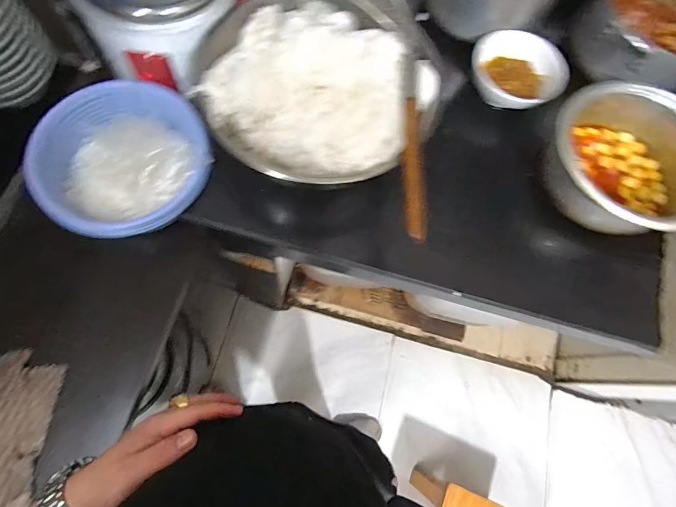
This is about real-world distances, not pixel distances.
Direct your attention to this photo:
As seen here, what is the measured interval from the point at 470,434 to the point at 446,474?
0.538ft

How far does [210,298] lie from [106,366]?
2.201 feet

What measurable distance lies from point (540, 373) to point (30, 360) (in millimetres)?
1549

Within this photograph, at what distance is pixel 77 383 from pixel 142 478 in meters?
0.454

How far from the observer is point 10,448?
0.556 meters

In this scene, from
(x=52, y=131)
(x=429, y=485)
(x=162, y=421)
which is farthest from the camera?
(x=429, y=485)

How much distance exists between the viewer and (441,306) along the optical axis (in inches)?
51.68

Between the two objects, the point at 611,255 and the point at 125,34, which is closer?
the point at 125,34

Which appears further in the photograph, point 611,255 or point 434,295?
point 434,295

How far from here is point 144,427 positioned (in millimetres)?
318

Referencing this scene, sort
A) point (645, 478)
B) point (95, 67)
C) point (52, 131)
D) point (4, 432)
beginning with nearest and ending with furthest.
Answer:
1. point (4, 432)
2. point (52, 131)
3. point (95, 67)
4. point (645, 478)

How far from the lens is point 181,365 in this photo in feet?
2.924

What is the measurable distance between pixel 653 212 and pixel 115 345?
3.331 ft

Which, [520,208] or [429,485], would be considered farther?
[429,485]

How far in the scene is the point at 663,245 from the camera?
72.7 cm

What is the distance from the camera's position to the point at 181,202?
620 millimetres

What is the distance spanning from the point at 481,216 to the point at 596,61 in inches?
16.11

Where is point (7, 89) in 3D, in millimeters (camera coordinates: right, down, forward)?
(-643, -317, 676)

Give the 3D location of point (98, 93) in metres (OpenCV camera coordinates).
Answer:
(-0.460, -0.305, 0.678)

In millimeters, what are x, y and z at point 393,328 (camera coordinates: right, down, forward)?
(207, 291, 1422)

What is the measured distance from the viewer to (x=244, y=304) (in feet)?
4.418

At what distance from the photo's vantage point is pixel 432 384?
139.1cm

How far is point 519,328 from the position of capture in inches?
56.99
